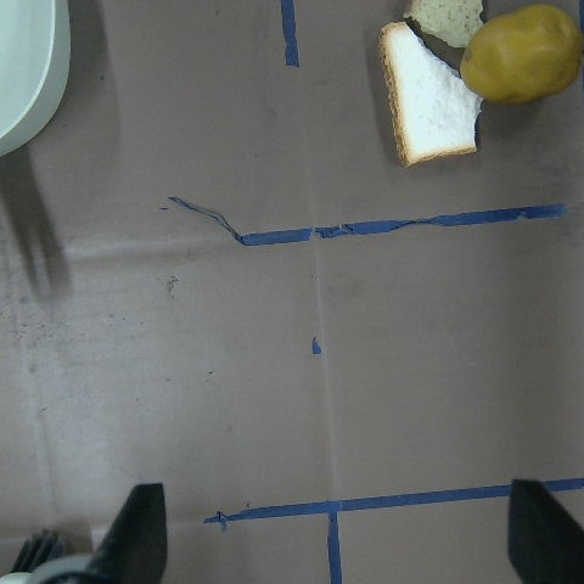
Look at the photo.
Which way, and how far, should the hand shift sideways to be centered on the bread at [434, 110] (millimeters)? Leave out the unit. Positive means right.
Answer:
+98
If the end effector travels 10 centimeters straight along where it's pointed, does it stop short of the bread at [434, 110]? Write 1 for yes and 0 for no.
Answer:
1
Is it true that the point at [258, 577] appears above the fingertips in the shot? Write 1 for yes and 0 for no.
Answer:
0
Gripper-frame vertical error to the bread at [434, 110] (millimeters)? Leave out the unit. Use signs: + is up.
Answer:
+167
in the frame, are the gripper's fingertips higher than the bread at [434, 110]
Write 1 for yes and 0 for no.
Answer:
0
